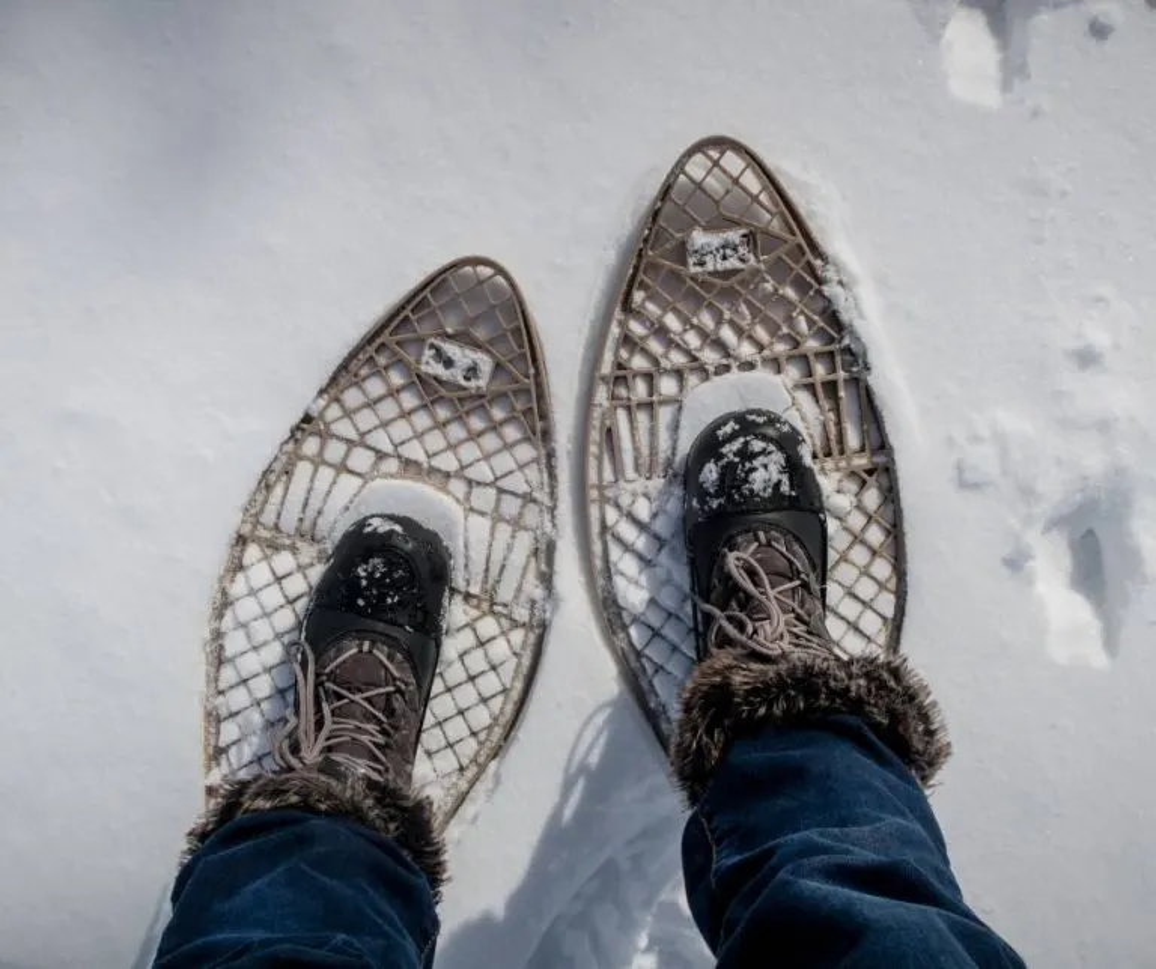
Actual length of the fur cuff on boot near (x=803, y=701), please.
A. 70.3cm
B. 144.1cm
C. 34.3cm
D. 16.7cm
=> D
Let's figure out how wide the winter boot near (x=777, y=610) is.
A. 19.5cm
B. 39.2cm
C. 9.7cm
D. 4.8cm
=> C
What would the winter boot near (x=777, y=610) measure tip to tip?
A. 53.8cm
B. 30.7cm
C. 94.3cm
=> B
